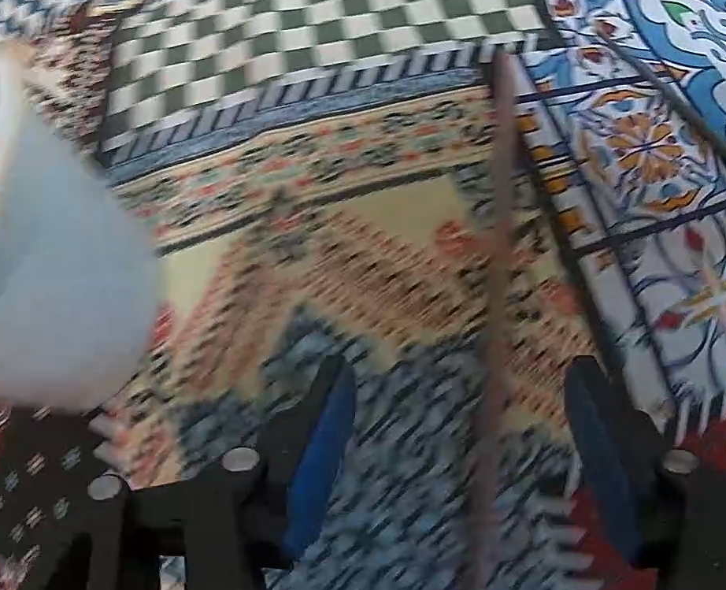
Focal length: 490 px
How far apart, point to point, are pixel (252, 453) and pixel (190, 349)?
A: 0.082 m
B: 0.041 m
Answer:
A
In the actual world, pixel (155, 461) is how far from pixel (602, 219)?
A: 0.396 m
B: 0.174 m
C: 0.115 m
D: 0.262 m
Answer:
B
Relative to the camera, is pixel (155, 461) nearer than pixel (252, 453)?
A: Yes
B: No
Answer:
B
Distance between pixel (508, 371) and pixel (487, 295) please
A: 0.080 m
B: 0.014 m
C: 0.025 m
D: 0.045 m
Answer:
C
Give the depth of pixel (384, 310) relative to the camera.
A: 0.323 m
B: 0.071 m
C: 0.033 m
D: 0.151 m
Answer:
D
